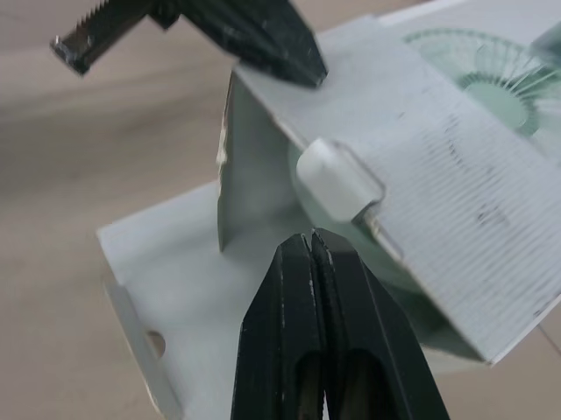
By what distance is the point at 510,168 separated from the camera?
0.125m

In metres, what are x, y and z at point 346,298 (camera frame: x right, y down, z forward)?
(0.012, 0.016, 0.066)

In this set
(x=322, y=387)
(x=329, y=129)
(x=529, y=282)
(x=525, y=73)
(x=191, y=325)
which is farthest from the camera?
(x=191, y=325)

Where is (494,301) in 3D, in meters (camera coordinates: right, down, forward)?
(0.061, 0.026, 0.101)

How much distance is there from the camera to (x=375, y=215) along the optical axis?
0.361ft

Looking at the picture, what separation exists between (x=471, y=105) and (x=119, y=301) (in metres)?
0.196

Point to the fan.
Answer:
[390,266]

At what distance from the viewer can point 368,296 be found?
67 mm

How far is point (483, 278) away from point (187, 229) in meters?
0.165

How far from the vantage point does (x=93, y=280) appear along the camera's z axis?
19.4 cm

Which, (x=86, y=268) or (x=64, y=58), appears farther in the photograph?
(x=86, y=268)

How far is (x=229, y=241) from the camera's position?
212 mm

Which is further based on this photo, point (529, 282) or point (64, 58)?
point (64, 58)

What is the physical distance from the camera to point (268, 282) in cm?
7.5

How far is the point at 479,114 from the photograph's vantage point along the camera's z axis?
0.451ft

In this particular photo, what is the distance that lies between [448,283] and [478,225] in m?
0.025

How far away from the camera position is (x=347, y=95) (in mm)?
134

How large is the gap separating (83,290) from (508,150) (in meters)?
0.215
